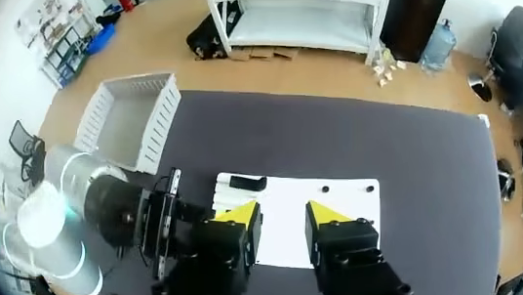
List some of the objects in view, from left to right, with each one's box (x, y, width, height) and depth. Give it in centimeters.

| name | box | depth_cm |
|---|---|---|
| white plastic basket | [74, 73, 107, 101] | 45.4 |
| white board | [213, 173, 168, 96] | 30.6 |
| white metal shelf | [229, 6, 141, 48] | 150.3 |
| cardboard box | [229, 48, 22, 14] | 156.4 |
| cardboard box | [250, 47, 23, 14] | 154.0 |
| cardboard box | [273, 47, 27, 13] | 152.1 |
| blue water bottle | [421, 20, 36, 51] | 132.3 |

